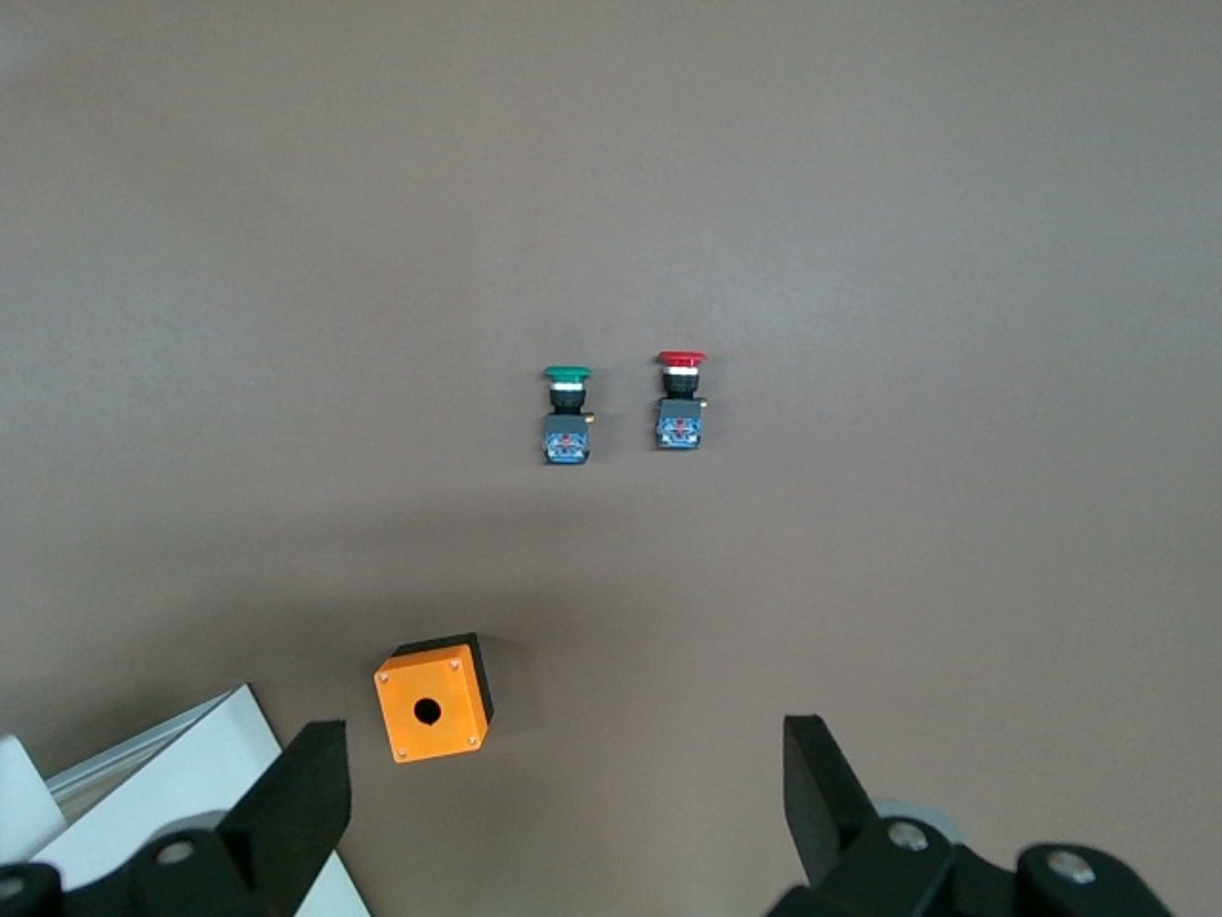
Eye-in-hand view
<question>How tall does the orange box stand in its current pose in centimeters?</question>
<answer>~6.5 centimeters</answer>
